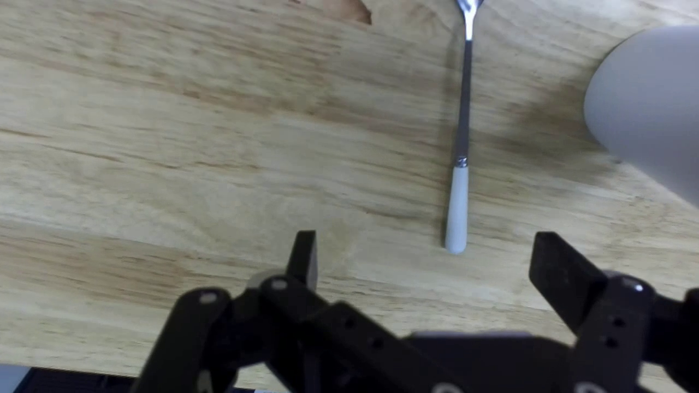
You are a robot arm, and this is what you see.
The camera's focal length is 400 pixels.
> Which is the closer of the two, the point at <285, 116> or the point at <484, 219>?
the point at <285, 116>
